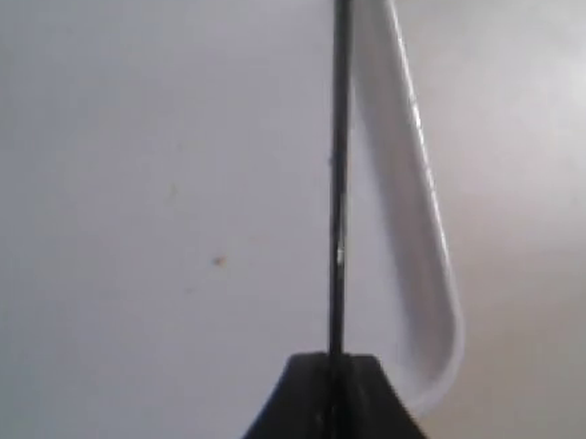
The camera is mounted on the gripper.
the spot at pixel (234,152) camera distance = 22 cm
the spot at pixel (154,311)-the spot at pixel (423,259) closer to camera = The spot at pixel (154,311)
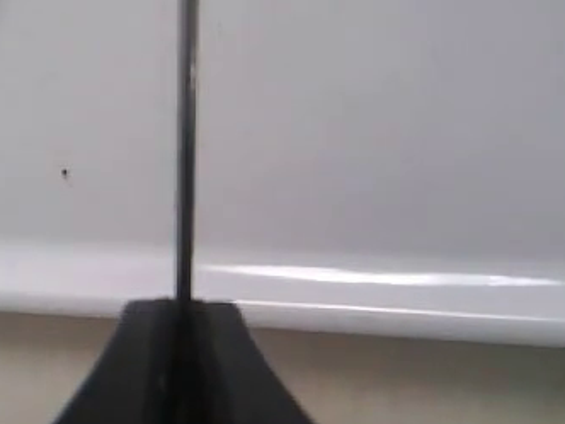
the spot at pixel (545,327) camera distance = 22 cm
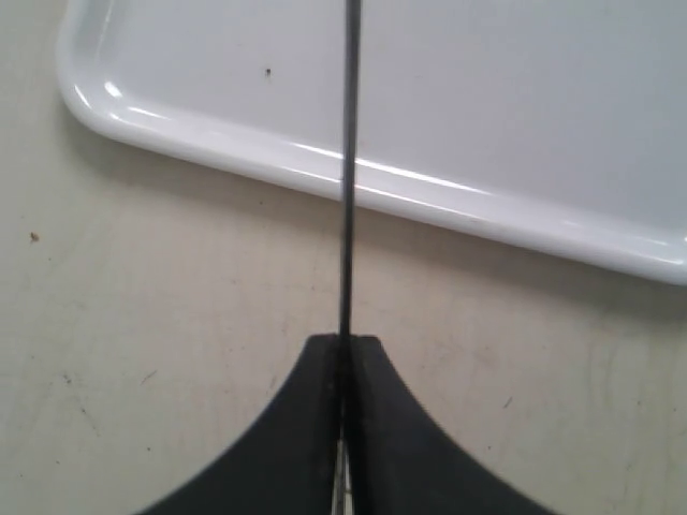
the spot at pixel (552,262) camera distance = 19 cm
